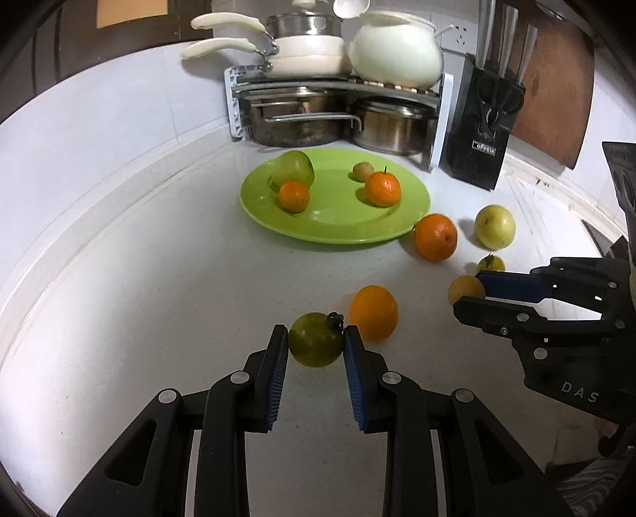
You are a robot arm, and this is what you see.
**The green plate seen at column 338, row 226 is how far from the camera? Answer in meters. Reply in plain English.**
In this image, the depth of the green plate seen at column 338, row 226 is roughly 0.229m.

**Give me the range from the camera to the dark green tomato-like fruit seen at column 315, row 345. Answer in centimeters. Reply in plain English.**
From the viewpoint of this photo, the dark green tomato-like fruit seen at column 315, row 345 is 11.0cm away.

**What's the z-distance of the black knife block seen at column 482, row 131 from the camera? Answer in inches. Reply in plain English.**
In this image, the depth of the black knife block seen at column 482, row 131 is roughly 10.7in.

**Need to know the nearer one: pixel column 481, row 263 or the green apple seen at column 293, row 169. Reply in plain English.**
Looking at pixel column 481, row 263 and the green apple seen at column 293, row 169, the camera sits closer to pixel column 481, row 263.

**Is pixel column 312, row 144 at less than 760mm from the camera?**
yep

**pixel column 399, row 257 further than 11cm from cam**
yep

